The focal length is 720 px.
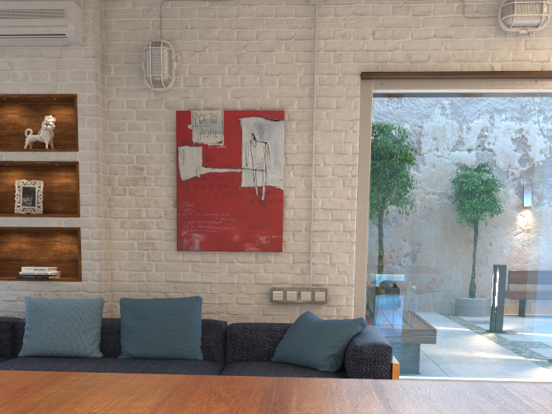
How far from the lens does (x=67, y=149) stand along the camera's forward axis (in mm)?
5049

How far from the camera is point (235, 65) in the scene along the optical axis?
205 inches

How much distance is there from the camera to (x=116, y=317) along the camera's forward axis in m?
5.14

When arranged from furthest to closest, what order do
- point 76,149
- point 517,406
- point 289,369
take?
point 76,149
point 289,369
point 517,406

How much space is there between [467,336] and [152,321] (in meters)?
2.24

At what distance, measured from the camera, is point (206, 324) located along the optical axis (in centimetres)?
468

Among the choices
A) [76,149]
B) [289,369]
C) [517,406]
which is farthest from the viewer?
[76,149]

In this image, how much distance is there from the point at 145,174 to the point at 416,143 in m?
1.89

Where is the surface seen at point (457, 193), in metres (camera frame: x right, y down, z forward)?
(1.26, -0.08, 5.16)

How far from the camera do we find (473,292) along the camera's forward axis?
5118 millimetres

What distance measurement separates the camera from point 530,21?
196 inches

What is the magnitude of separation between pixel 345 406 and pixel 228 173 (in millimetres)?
4216

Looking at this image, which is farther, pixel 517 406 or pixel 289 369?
pixel 289 369

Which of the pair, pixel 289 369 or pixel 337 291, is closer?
pixel 289 369

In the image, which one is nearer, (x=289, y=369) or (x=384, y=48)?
(x=289, y=369)

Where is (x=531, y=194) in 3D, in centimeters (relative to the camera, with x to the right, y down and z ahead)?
(176, -7, 514)

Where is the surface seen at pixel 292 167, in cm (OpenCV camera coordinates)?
(11, -26, 514)

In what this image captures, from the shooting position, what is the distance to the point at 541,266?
5.11 metres

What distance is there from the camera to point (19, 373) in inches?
46.4

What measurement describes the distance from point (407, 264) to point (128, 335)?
202 centimetres

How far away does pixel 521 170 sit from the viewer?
5151mm

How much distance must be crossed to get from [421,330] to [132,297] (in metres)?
2.09

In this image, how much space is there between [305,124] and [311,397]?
4211mm
